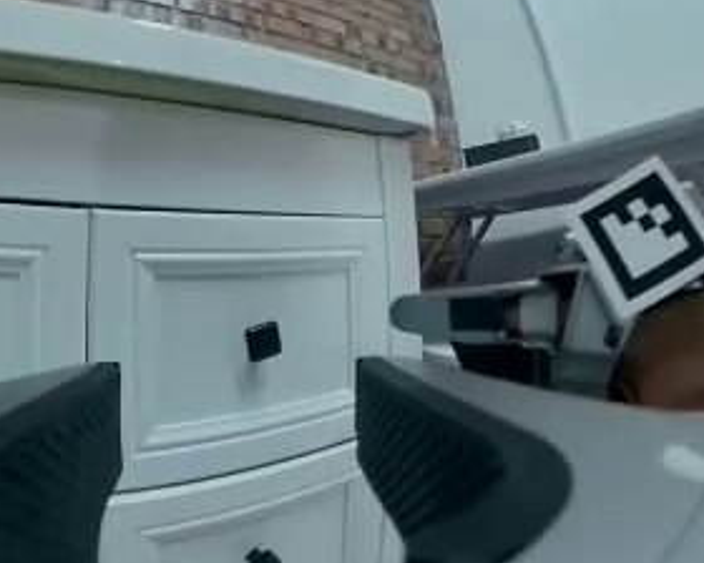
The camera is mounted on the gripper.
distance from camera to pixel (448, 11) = 1.195 meters
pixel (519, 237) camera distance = 1.163 meters
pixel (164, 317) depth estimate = 0.273 meters
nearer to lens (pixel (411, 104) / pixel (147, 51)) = pixel (147, 51)
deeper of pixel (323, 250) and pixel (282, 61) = pixel (323, 250)
